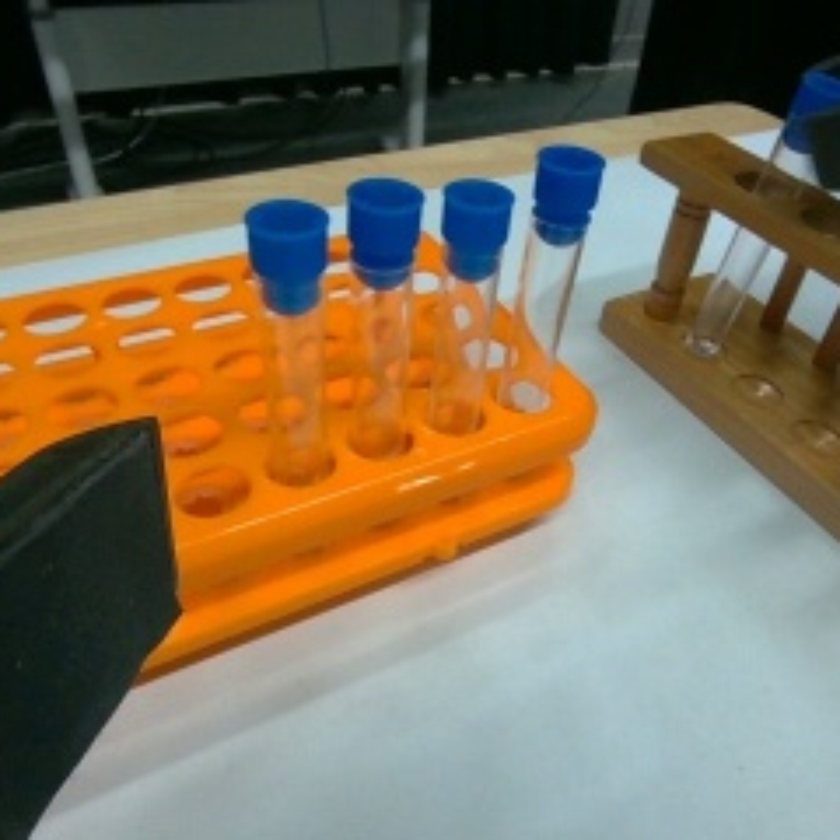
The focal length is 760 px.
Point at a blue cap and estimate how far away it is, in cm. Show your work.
Position in the image: (285, 222)
Edge pixels: (287, 201), (287, 313)
Size in pixels = 313 - 201 = 112 px
Actual size: about 2.2 cm
Distance = focal length * actual size / size in pixels = 760 * 2.2 / 112 = 14.9 cm
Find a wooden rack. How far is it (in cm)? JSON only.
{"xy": [820, 425], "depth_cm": 27.8}
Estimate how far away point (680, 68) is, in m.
1.434
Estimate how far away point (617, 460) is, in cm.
27.6
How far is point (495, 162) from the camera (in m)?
0.514
